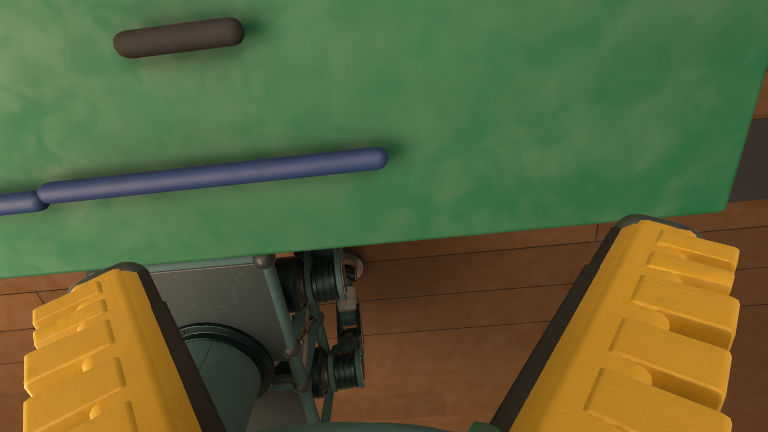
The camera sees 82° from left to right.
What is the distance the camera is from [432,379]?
4.914 feet

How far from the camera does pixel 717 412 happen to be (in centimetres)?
5.8

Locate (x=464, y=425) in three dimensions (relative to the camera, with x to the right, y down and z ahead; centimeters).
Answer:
(29.3, 76.4, 161.4)

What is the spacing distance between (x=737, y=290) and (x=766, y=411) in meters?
0.62

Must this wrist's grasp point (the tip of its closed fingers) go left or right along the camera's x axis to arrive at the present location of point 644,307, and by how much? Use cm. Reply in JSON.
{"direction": "right", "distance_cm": 4.6}

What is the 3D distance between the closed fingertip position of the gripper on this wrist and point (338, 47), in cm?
20.7

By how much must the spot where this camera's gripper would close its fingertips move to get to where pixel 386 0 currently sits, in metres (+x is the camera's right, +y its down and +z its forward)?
(0.003, -0.148, 0.150)

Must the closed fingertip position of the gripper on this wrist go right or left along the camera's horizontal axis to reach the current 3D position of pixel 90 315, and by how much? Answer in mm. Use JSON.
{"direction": "left", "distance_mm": 60}

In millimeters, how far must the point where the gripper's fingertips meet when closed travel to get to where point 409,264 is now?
1158

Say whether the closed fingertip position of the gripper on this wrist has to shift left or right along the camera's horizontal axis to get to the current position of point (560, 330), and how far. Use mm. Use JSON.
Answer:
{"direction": "right", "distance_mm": 32}

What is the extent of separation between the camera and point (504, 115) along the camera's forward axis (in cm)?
30.0

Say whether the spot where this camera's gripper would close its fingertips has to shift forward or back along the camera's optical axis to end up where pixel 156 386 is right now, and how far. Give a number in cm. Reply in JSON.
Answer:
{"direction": "back", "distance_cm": 4.3}

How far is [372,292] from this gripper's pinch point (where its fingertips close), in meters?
1.22

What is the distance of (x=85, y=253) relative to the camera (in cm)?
36.1

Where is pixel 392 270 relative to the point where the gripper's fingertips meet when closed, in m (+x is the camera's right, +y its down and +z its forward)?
(0.026, 0.138, 1.160)

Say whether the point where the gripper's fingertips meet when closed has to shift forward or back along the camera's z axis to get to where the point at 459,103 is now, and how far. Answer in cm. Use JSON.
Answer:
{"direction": "forward", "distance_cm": 17.9}

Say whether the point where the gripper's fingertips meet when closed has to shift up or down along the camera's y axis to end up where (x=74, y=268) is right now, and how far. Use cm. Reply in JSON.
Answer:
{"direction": "down", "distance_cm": 2.5}

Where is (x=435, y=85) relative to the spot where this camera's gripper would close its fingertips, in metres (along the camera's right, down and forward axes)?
(0.035, -0.104, 0.174)

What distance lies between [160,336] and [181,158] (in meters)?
0.26

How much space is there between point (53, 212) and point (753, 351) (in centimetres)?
184.1
